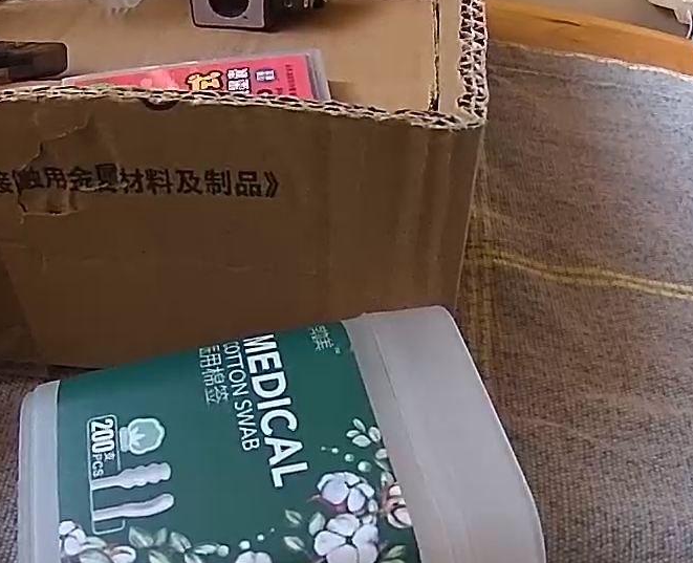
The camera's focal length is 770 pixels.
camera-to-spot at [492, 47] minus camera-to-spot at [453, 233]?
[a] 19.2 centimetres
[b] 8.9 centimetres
a
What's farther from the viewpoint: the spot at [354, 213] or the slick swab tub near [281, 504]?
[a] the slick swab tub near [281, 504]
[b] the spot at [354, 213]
b
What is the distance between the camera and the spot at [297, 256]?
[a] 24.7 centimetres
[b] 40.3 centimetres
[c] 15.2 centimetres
c
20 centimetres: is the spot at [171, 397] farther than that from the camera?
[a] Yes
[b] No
b
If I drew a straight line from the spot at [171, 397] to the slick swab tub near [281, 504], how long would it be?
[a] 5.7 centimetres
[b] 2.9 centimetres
b
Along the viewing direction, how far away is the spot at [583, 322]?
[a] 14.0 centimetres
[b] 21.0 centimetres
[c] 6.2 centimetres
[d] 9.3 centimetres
b
